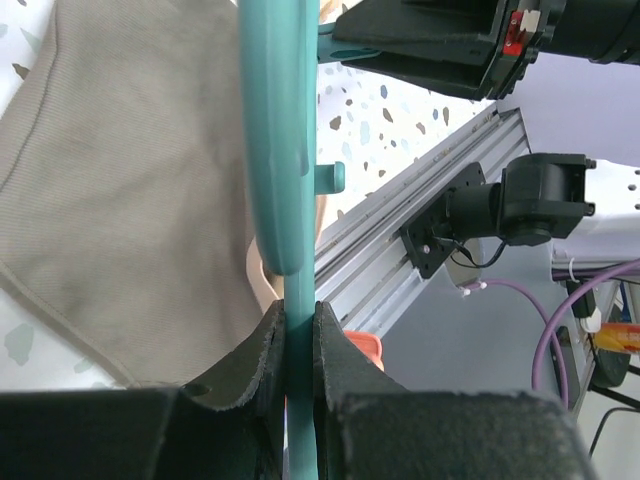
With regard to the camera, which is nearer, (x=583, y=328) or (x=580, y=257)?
(x=580, y=257)

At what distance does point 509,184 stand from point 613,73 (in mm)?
328

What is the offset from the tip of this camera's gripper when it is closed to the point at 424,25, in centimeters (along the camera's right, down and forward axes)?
(5.6, -13.1, 4.1)

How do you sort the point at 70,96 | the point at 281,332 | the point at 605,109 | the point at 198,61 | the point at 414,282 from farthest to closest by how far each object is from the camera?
1. the point at 605,109
2. the point at 414,282
3. the point at 198,61
4. the point at 70,96
5. the point at 281,332

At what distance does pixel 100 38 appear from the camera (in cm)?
24.1

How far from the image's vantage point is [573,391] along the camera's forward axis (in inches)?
28.96

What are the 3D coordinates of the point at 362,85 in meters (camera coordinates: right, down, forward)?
(0.037, -0.163, 0.403)

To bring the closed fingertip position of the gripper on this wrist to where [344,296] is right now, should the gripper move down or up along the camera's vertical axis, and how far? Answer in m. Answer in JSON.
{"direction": "down", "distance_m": 0.026}

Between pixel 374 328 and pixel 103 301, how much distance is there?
245 millimetres

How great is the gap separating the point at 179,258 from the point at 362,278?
0.182 m

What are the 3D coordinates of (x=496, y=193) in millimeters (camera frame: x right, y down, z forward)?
(189, -55, 431)

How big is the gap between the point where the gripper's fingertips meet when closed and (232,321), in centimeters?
15.9

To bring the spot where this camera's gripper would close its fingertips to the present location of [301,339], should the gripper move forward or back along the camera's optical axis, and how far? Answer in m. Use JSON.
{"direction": "back", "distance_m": 0.030}

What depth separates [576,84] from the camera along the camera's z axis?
1.931 feet

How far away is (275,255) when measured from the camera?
0.094 meters

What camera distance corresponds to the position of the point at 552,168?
37.5cm

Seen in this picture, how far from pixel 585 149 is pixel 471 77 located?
0.536 m

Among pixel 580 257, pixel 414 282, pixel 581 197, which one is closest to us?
pixel 581 197

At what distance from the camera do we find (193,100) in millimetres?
280

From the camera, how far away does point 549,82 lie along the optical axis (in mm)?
610

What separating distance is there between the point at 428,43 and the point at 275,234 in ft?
0.497

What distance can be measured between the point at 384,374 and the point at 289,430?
2.01 inches

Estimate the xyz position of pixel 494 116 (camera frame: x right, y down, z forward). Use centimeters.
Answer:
(26.6, -20.1, 61.4)

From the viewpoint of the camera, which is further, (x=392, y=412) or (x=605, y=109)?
(x=605, y=109)

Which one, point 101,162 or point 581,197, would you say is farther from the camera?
point 581,197

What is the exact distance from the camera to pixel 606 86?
1.859 ft

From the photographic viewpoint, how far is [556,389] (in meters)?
0.699
